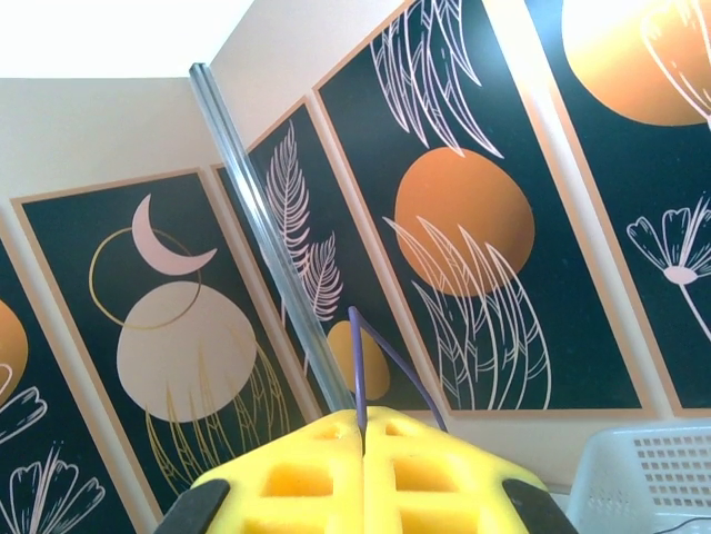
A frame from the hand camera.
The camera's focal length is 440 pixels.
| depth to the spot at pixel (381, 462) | 0.07 metres |
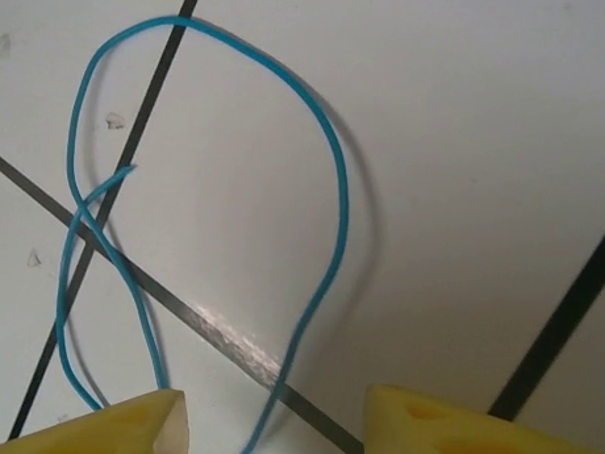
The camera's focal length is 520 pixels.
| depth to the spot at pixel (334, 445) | 0.10 metres |
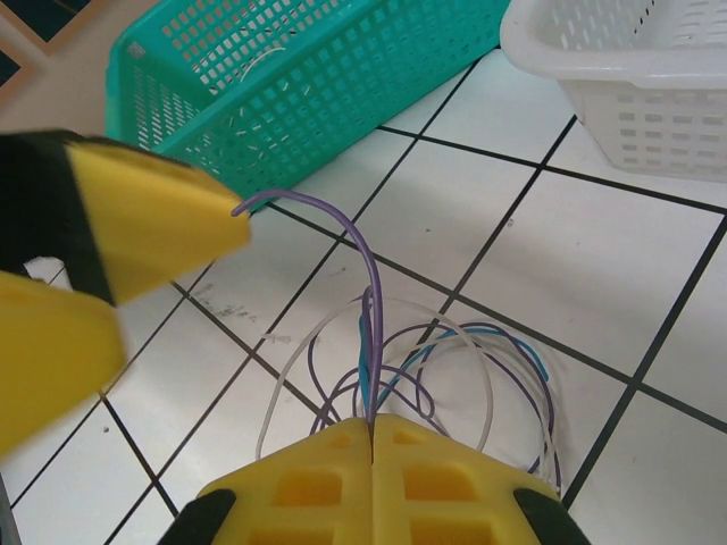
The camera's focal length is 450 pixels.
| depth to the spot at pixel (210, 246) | 0.15 metres |
